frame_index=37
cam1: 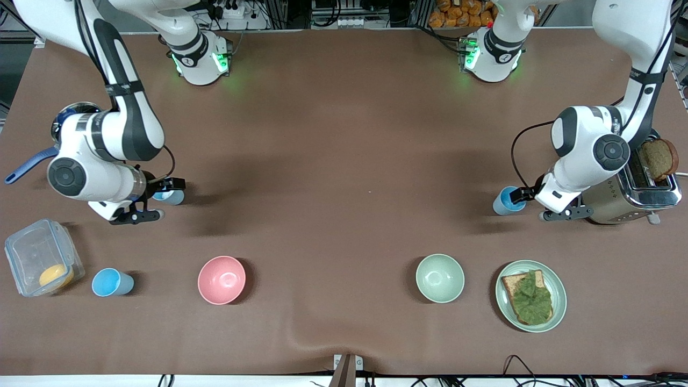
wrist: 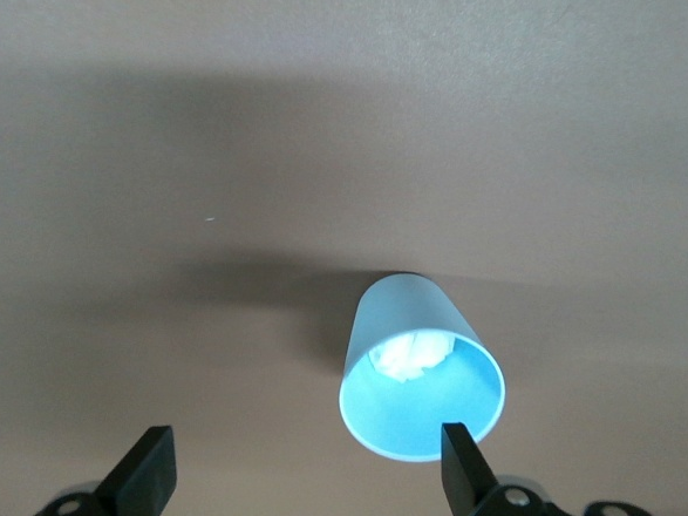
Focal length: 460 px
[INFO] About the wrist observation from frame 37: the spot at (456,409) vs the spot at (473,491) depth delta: 12.3 cm
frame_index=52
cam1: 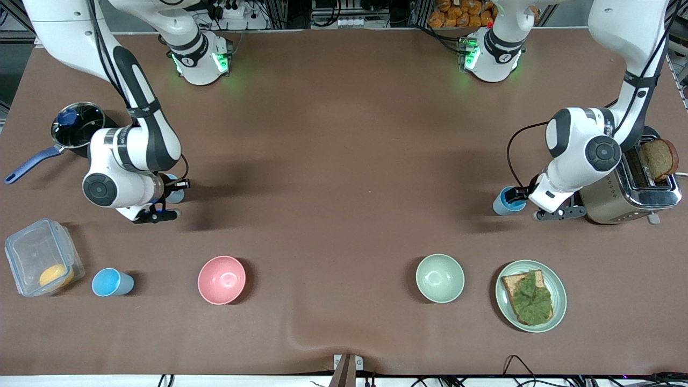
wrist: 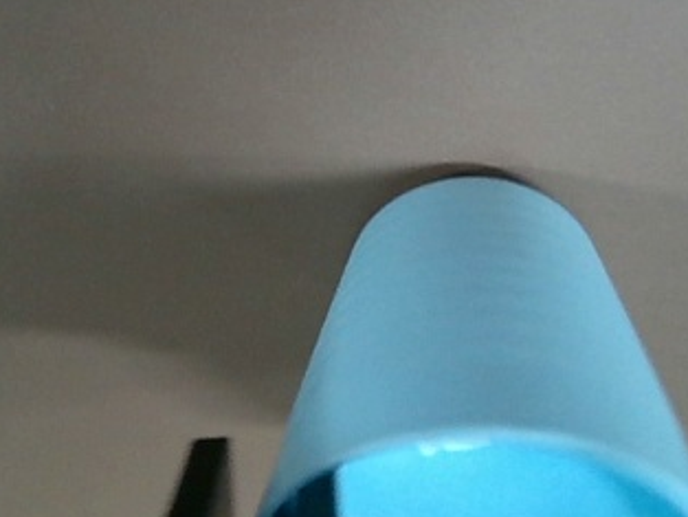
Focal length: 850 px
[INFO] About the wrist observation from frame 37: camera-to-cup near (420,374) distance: 26.6 cm
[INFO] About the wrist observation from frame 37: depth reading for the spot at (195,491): 34.0 cm
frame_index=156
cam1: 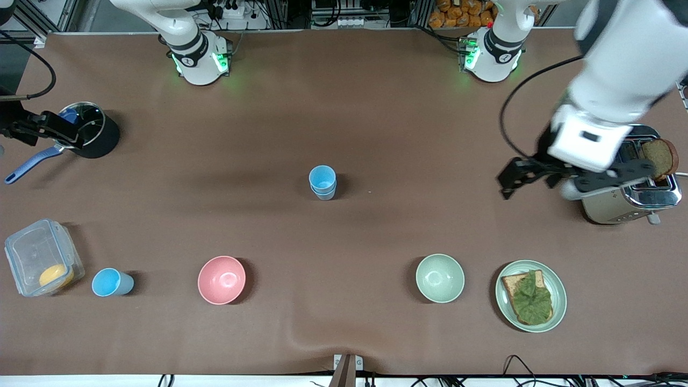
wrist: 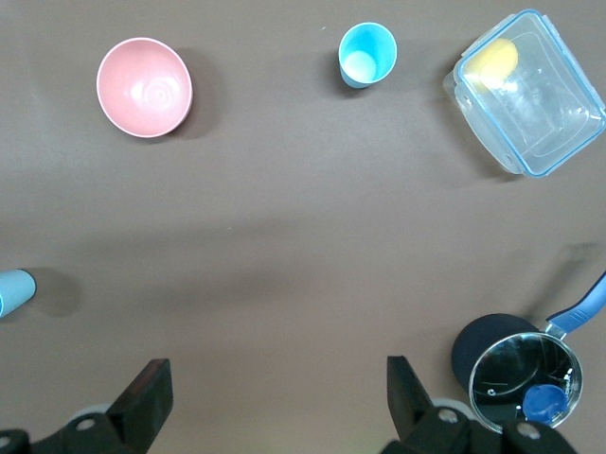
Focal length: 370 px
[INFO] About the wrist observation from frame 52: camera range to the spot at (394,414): 12.4 cm
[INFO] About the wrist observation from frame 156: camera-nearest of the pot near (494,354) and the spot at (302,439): The pot near (494,354)
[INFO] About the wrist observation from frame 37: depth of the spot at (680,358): 29.0 cm
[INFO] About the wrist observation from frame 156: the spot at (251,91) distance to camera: 56.7 cm
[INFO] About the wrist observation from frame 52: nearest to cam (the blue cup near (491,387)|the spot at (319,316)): The blue cup near (491,387)
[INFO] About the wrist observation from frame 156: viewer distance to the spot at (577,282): 61.3 cm
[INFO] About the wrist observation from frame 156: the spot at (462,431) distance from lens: 9.8 cm
